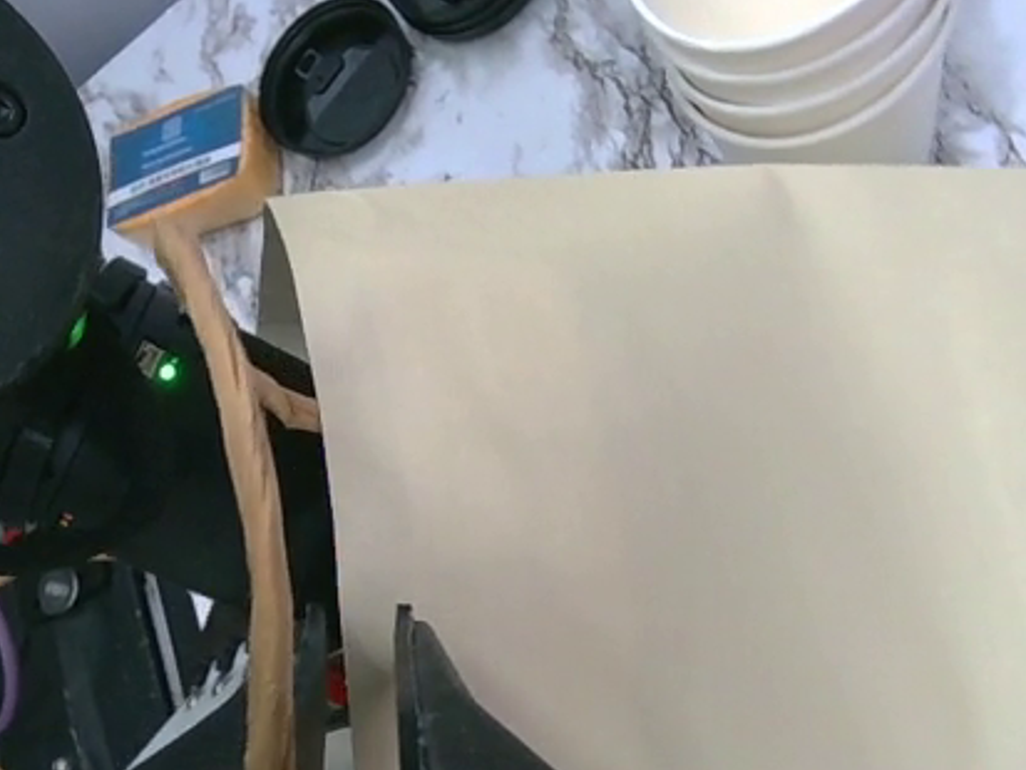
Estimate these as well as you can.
the lid at (336, 73) real width	8.9 centimeters
measured depth of the lid at (336, 73)	54.1 centimeters
